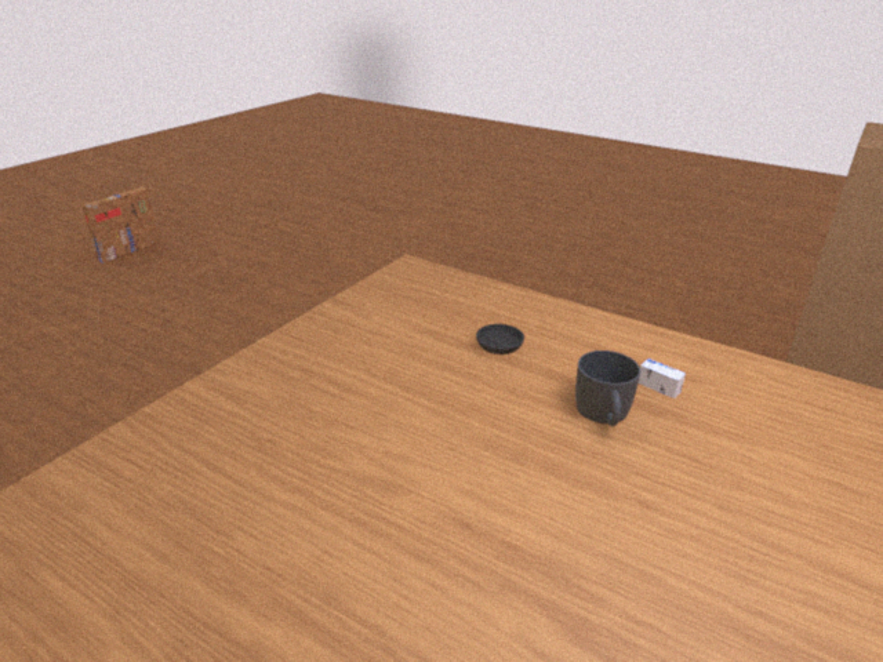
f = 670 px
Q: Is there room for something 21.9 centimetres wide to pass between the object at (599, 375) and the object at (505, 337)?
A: No
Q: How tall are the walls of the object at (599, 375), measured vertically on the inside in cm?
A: 6.2 centimetres
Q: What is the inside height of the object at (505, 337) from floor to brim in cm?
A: 1.2 centimetres
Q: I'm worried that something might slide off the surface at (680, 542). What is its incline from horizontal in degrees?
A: 0 deg
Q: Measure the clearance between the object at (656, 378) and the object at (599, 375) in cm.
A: 4.9 centimetres
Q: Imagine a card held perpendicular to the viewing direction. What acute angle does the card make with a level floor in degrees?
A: 59 deg
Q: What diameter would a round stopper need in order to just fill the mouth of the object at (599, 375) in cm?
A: 7.9 centimetres
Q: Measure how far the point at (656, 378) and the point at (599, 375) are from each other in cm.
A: 8.5 centimetres
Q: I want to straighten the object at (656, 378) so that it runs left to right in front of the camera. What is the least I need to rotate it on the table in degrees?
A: 42 deg
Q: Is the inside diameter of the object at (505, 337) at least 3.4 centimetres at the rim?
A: Yes
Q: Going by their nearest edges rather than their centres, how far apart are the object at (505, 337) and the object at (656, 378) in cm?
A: 18.5 centimetres
